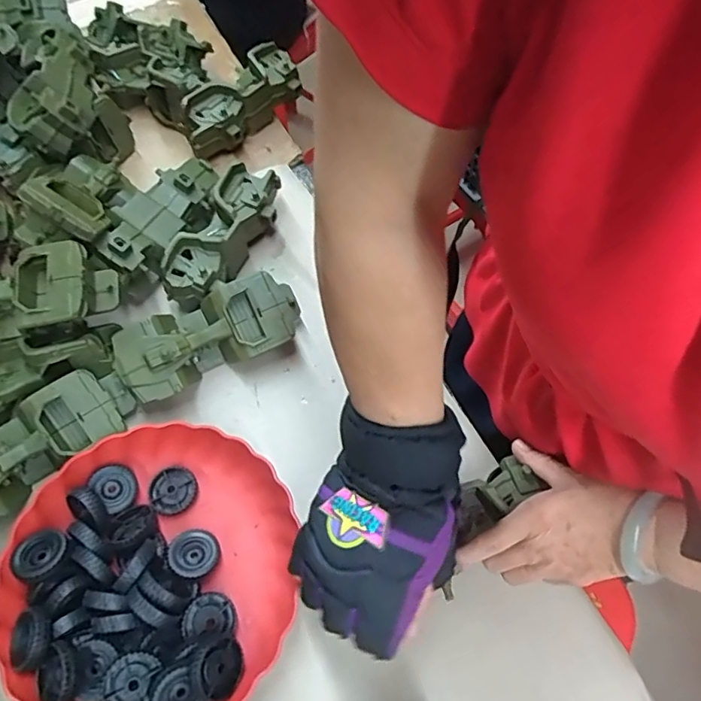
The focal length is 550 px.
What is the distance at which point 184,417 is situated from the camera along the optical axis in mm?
560

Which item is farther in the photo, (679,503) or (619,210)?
(679,503)

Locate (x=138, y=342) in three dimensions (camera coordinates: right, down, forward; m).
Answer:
(-0.202, -0.008, 0.522)

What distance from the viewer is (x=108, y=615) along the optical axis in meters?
0.43

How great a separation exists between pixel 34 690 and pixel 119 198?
0.48 meters

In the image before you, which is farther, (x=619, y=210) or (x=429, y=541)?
(x=429, y=541)

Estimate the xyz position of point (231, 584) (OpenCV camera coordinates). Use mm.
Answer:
(-105, 206, 482)

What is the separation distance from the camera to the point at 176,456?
518 millimetres

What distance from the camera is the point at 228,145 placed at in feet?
2.34

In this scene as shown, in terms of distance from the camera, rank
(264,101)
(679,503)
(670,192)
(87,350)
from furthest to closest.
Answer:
(264,101), (87,350), (679,503), (670,192)

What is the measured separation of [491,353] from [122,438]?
337 millimetres

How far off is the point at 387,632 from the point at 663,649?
43.49 inches

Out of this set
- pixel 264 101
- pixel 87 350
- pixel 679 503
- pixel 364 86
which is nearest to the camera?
pixel 364 86

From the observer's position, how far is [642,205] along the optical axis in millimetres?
140

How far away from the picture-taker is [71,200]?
561 millimetres

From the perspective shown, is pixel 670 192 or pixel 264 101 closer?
pixel 670 192

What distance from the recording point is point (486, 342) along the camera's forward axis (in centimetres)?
46.3

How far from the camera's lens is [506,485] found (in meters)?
0.45

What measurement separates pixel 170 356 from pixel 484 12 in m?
0.43

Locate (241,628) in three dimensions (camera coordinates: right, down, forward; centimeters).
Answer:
(-9.2, 23.5, 46.3)

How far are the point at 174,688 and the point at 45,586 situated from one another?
13.8 cm

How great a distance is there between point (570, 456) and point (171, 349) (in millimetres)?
356

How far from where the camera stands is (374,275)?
261mm
